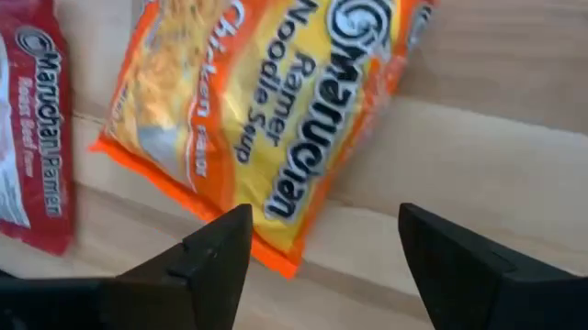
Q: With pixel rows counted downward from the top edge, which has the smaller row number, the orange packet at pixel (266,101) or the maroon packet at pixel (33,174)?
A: the orange packet
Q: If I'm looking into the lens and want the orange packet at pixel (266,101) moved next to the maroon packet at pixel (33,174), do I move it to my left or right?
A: right
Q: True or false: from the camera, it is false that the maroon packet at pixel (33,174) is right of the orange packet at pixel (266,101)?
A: true
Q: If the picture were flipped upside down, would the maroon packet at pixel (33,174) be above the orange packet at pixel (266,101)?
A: yes
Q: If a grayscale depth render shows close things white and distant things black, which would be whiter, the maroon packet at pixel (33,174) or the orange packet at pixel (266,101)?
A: the orange packet
